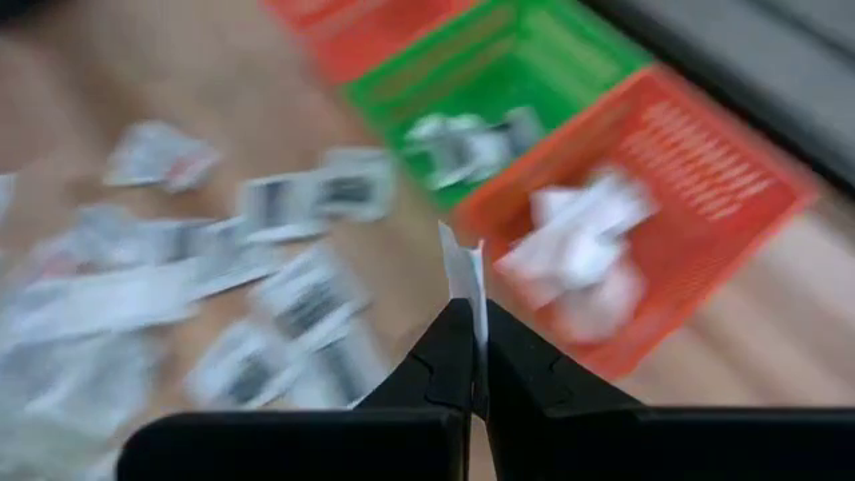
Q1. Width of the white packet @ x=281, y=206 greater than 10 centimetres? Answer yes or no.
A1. No

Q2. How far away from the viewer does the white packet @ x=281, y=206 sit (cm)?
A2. 29.7 centimetres

